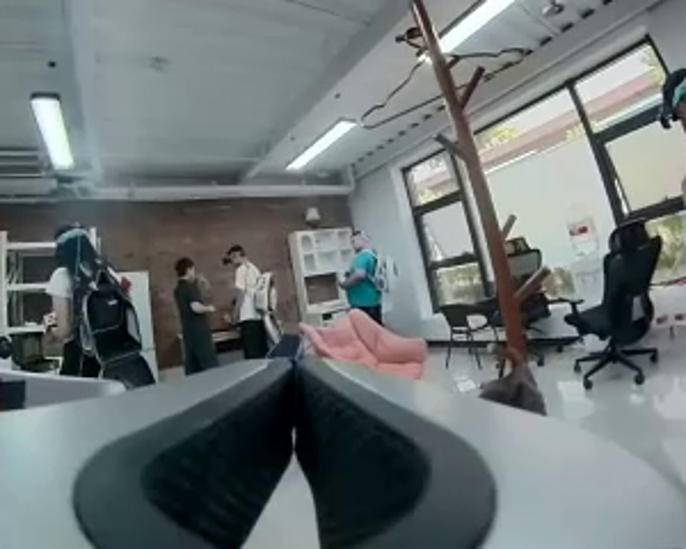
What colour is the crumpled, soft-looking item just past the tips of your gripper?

Pink

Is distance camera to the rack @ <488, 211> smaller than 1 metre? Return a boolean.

True

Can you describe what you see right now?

I see a bright room with a brick wall and large windows, where several people are standing around, with office chairs, shelves, a wooden pole-like stand and a pink cloth-like item beyond my gripper.

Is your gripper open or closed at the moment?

My gripper looks closed, with its two fingers meeting at the tips.

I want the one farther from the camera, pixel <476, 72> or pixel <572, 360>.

pixel <572, 360>

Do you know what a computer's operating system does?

It manages the computer's hardware and lets other programs run on it.

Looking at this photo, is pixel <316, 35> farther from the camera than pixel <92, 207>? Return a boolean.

False

